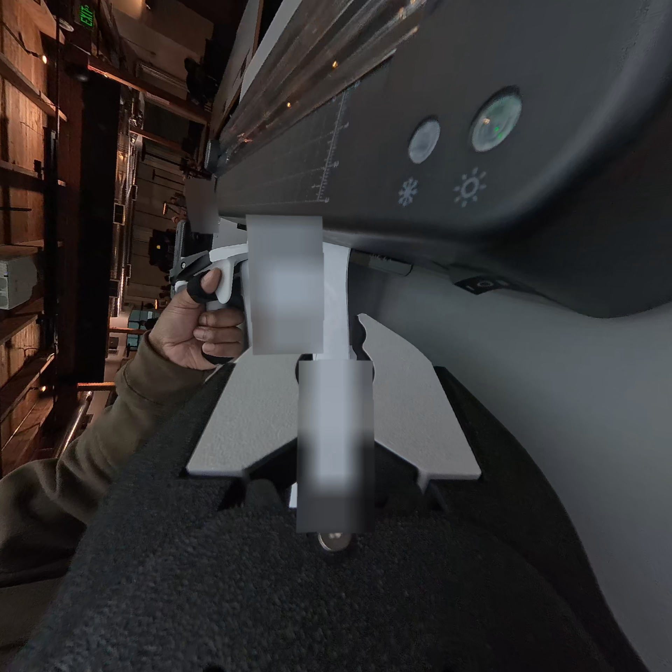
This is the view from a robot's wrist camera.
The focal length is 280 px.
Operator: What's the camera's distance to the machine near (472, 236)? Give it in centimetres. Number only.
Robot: 4.5
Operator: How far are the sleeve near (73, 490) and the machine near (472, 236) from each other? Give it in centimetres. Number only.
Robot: 53.4
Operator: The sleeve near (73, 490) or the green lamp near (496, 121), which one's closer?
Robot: green lamp
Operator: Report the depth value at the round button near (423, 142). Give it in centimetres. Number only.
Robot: 5.2
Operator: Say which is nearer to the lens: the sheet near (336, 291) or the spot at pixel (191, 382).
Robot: sheet near (336, 291)
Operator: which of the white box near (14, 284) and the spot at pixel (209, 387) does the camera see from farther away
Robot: white box near (14, 284)
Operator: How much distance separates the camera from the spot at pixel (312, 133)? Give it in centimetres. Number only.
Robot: 9.9
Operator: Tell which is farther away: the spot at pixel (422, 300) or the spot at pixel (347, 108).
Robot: spot at pixel (422, 300)
